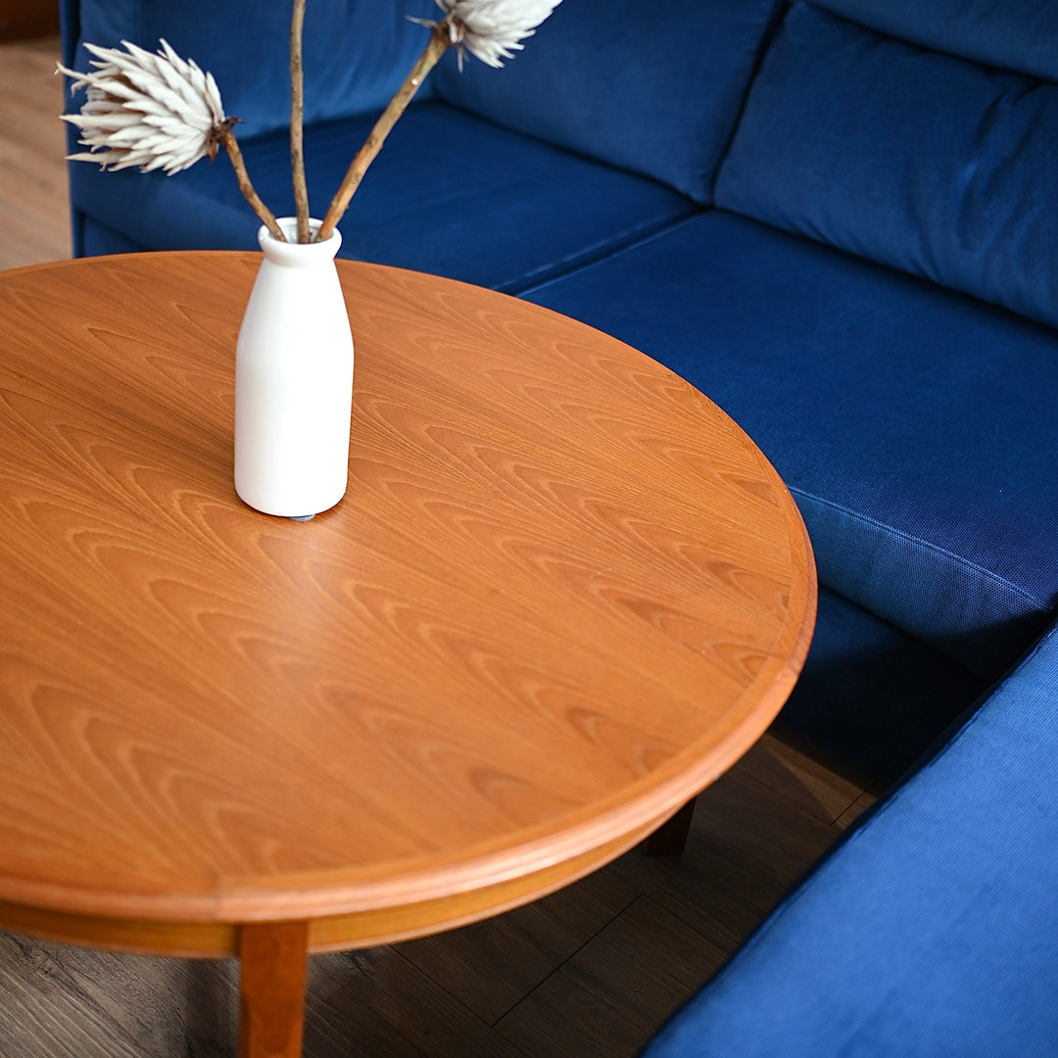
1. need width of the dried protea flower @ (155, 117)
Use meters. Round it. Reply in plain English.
The estimated width of the dried protea flower @ (155, 117) is 0.07 m.
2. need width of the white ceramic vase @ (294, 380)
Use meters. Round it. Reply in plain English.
The estimated width of the white ceramic vase @ (294, 380) is 0.07 m.
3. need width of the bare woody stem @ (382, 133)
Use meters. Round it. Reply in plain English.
The estimated width of the bare woody stem @ (382, 133) is 0.01 m.
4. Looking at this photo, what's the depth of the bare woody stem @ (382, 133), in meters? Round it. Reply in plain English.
The distance from the camera to the bare woody stem @ (382, 133) is 1.07 m.
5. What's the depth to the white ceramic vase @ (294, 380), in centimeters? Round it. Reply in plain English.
Looking through the camera, the white ceramic vase @ (294, 380) is about 108 cm away.
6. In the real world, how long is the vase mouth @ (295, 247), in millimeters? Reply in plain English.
The longest visible dimension of the vase mouth @ (295, 247) is 48 mm.
